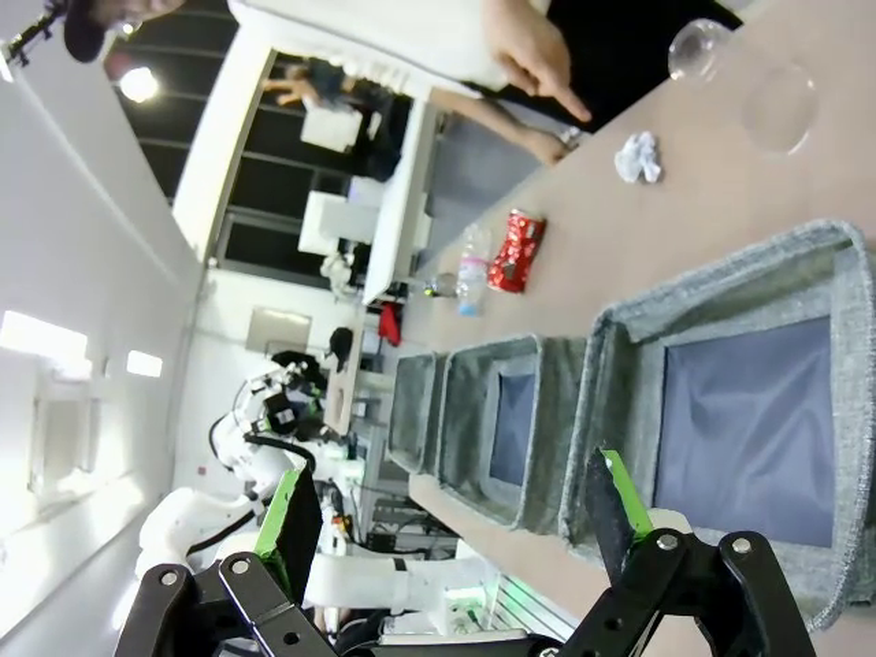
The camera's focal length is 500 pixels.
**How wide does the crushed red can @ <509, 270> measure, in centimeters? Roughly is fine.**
5cm

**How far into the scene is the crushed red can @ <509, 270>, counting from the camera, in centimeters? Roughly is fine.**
74cm

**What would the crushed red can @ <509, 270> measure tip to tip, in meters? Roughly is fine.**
0.12m

